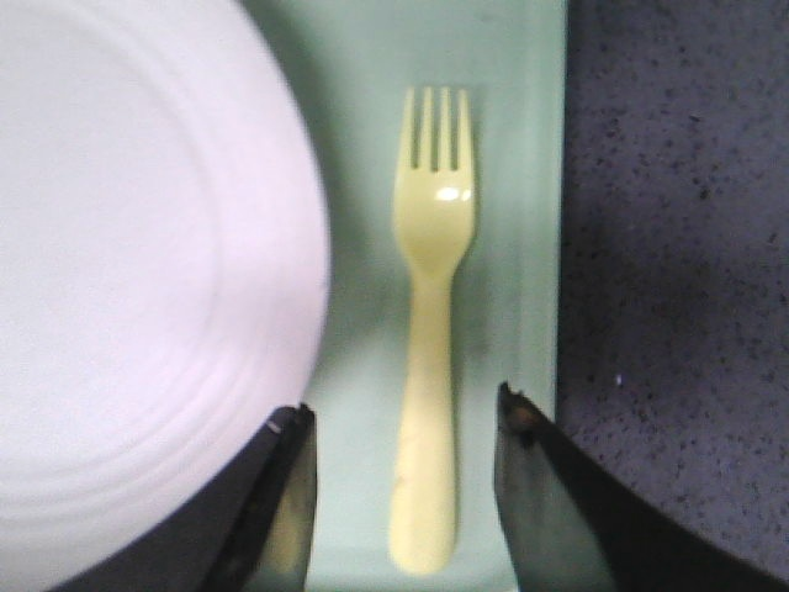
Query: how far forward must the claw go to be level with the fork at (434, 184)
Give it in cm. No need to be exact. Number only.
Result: 9
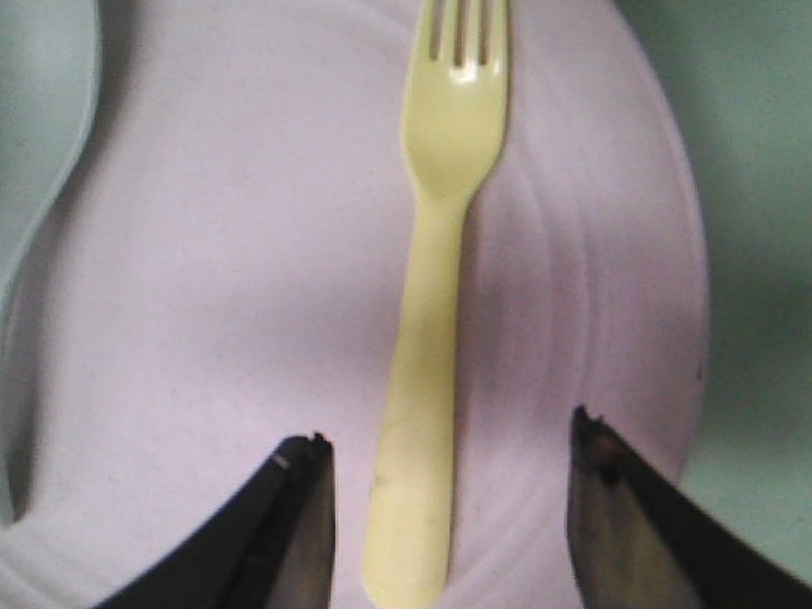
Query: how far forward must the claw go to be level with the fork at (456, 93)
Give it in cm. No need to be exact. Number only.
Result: 9
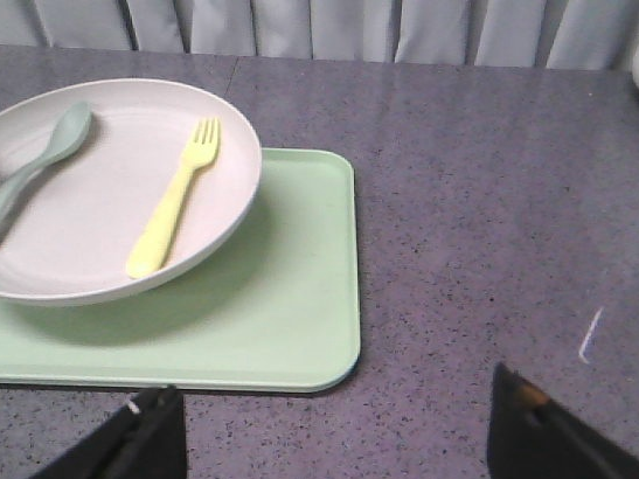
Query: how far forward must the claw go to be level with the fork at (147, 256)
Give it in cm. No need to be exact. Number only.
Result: 27
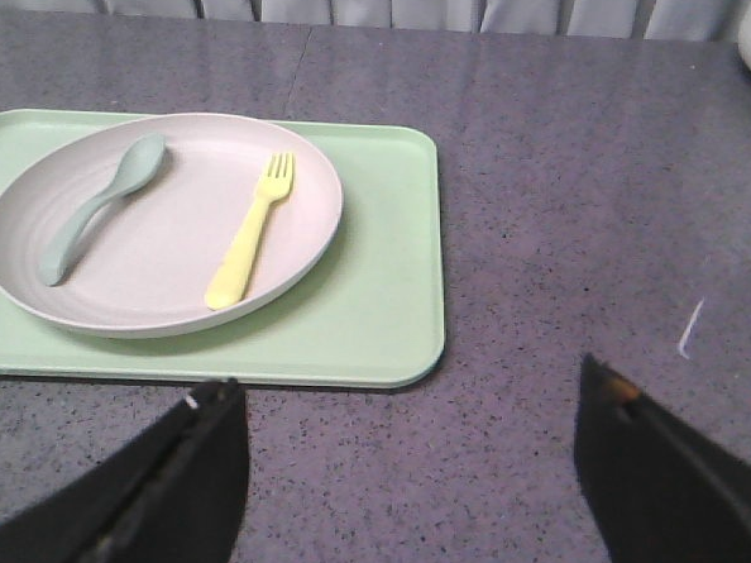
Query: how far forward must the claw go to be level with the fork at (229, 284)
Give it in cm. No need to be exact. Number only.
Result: 26
